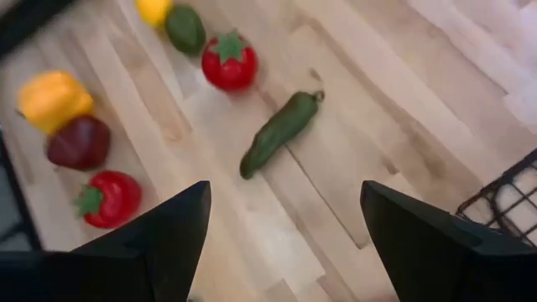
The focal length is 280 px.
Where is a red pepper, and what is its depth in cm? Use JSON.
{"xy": [79, 143], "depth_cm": 34.3}
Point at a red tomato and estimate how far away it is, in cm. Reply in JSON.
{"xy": [230, 63], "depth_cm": 30.5}
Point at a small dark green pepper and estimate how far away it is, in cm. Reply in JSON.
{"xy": [286, 124], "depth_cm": 30.9}
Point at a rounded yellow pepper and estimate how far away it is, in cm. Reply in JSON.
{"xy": [54, 99], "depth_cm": 35.6}
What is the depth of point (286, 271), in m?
0.310
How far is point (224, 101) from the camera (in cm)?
36.8
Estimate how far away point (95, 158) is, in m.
0.360
